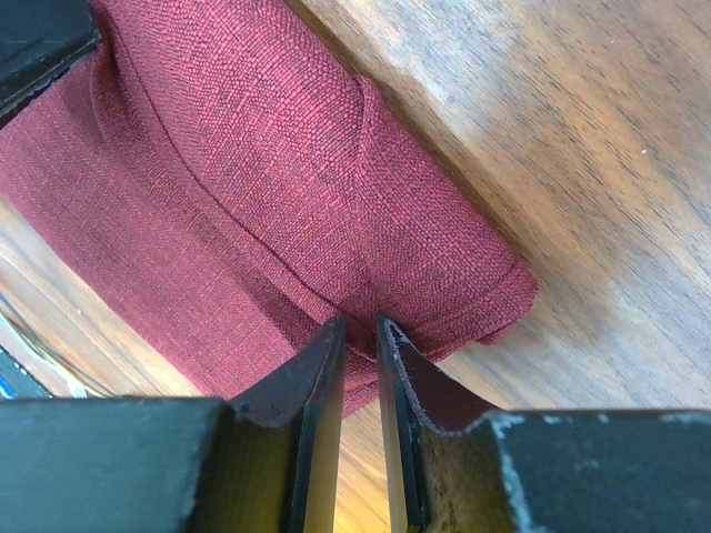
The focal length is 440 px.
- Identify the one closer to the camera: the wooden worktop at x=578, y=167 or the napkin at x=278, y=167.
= wooden worktop
